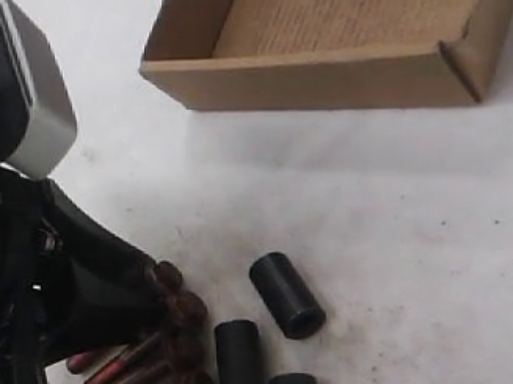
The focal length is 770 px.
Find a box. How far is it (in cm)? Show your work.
Pixel: (259, 30)
Endpoints: (152, 32), (505, 32)
Apparent size = 505 - 152 = 353 px
Real size: about 16.0 cm
Depth = focal length * real size / apparent size = 770 * 16.0 / 353 = 34.9 cm
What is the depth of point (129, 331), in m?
0.338
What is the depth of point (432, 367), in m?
0.267
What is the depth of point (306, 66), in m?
0.304
